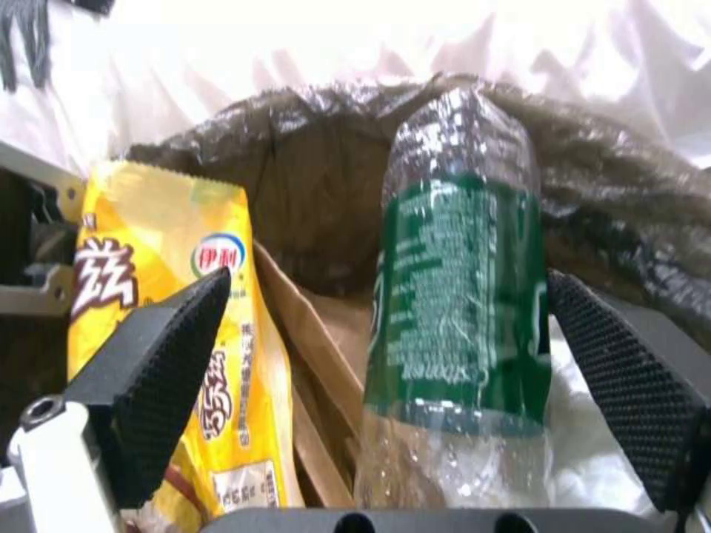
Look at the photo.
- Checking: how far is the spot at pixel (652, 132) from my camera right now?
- 394 mm.
